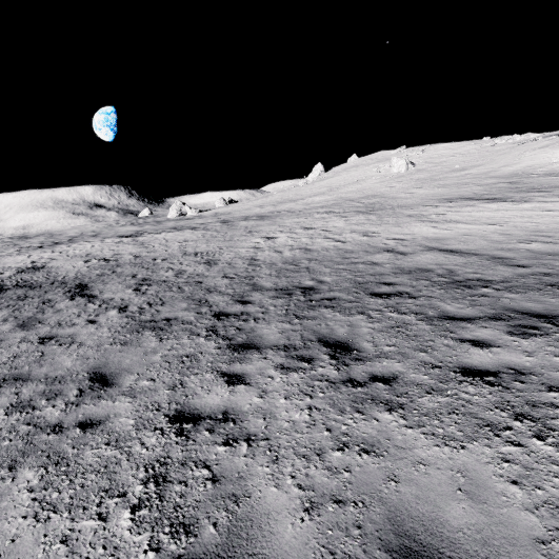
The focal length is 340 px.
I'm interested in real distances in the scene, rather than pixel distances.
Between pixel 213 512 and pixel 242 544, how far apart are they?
45cm

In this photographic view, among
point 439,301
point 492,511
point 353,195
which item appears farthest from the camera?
point 353,195

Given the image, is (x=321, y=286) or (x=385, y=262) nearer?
(x=321, y=286)

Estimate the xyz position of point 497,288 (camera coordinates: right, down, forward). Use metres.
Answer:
(5.45, 0.22, 8.11)

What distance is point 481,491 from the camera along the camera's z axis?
298 cm

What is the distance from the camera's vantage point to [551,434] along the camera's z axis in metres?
3.48

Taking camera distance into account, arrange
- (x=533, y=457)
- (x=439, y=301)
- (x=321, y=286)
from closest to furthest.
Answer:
(x=533, y=457) < (x=439, y=301) < (x=321, y=286)

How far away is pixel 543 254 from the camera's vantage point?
10.7 m

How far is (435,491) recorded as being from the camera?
306 centimetres

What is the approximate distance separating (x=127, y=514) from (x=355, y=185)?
48.6 metres

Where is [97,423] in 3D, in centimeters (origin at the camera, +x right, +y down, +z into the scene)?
(-244, 193, 479)

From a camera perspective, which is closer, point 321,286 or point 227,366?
point 227,366

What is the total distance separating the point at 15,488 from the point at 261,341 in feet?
12.9

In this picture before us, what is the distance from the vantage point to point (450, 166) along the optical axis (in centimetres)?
4155

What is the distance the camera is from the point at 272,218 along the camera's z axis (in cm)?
3222

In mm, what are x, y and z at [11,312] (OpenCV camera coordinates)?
(-8603, 1017, 11454)

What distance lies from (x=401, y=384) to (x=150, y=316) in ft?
22.6

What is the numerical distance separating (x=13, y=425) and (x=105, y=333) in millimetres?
3463

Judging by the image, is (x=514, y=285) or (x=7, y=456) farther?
(x=514, y=285)

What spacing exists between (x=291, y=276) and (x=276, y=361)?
618cm

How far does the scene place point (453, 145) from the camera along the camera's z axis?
172 ft

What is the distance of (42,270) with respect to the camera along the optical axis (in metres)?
20.2

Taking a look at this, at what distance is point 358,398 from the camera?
454 centimetres
